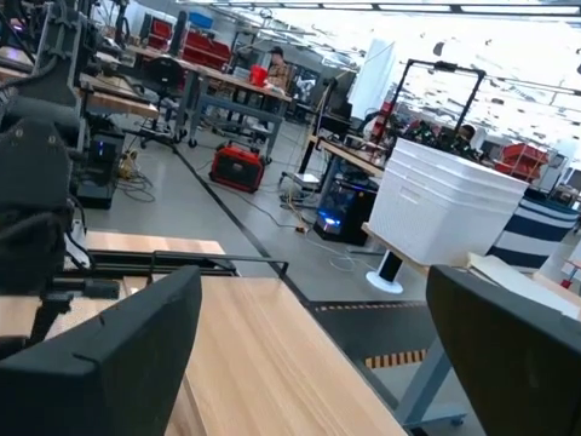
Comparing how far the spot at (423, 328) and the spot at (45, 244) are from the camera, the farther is the spot at (423, 328).
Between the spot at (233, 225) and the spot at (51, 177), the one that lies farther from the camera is the spot at (233, 225).
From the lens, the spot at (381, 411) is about 40.5 centimetres away.
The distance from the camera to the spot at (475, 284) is 9.0 centimetres.
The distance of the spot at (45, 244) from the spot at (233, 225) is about 278.4 centimetres.
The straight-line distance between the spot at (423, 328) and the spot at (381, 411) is 234.7 centimetres.
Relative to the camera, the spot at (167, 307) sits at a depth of 8.1 centimetres.
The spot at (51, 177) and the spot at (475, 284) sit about 34.0 centimetres from each other.
